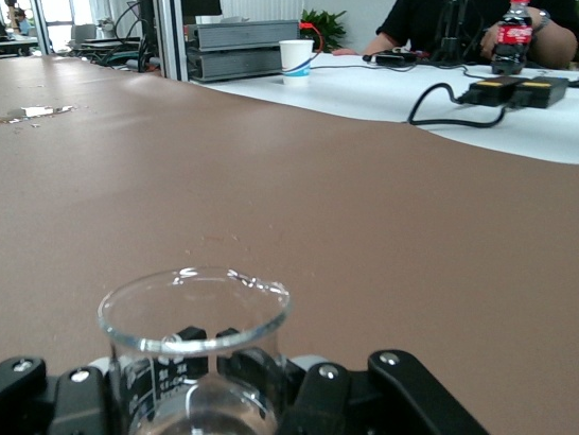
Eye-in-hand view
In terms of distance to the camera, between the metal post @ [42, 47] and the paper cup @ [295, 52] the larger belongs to the metal post.
